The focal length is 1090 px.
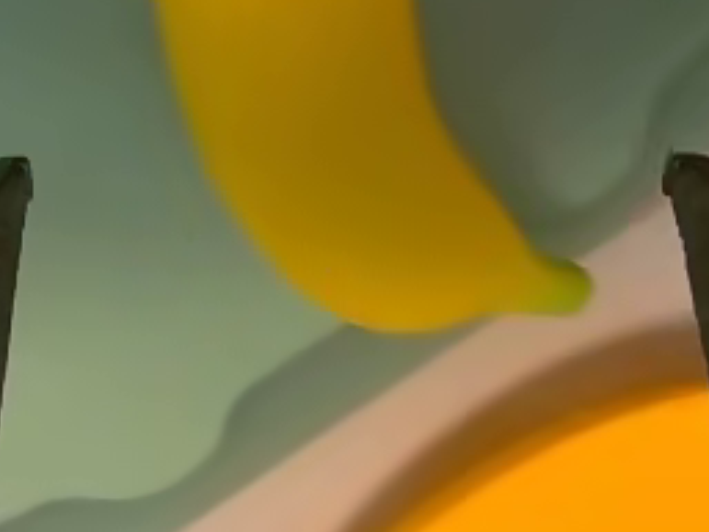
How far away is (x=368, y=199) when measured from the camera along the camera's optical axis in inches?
6.95

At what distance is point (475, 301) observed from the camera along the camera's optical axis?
19.9cm

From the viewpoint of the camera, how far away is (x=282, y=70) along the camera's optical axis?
0.16 metres

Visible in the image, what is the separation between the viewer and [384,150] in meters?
0.17

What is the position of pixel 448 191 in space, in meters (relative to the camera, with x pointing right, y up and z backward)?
(0.016, 0.013, -0.185)

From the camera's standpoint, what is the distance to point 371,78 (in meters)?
0.17

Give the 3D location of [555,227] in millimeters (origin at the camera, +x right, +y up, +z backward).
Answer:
(39, 8, -216)

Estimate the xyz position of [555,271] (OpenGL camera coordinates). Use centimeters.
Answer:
(3.8, -0.1, -21.0)

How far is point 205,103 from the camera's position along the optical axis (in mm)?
162

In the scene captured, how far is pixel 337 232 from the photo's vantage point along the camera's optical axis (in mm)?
178

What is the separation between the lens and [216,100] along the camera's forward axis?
0.527 ft

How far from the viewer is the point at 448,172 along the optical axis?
0.18 meters

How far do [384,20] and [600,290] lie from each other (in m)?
0.09
